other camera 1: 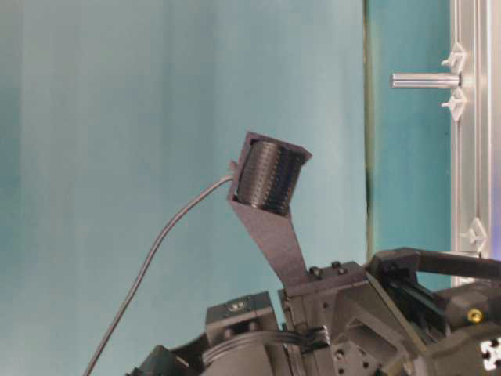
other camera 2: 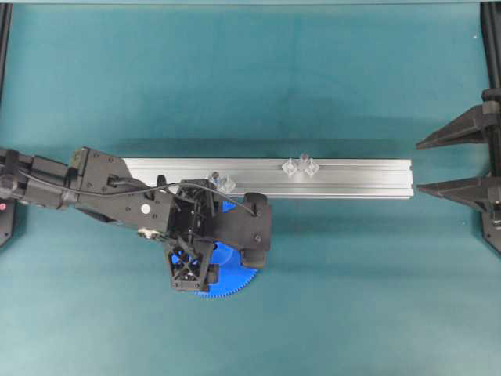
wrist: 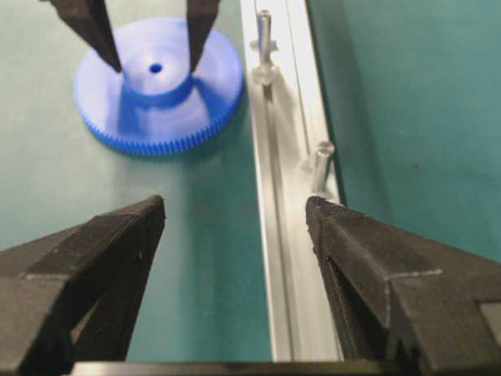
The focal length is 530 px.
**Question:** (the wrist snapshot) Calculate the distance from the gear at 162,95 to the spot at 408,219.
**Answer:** 8.8 inches

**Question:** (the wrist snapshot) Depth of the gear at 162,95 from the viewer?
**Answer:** 17.5 inches

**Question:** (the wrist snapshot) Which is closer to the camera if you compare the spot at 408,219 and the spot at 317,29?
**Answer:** the spot at 408,219

